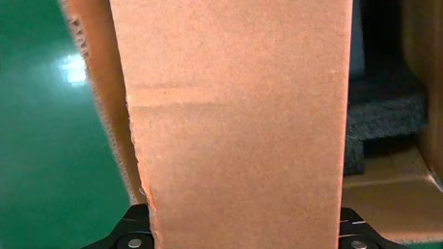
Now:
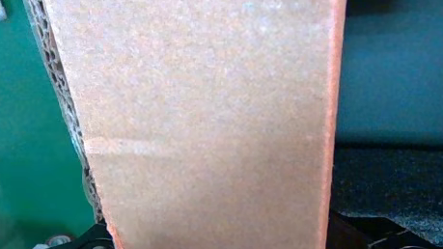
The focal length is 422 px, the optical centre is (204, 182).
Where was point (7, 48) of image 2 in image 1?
out of view
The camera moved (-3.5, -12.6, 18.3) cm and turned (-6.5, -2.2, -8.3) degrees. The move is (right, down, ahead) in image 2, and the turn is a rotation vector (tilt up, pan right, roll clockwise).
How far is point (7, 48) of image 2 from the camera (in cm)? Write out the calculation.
Match in image 1: out of view, so can't triangulate
Depth by eye ≈ 83.0 cm
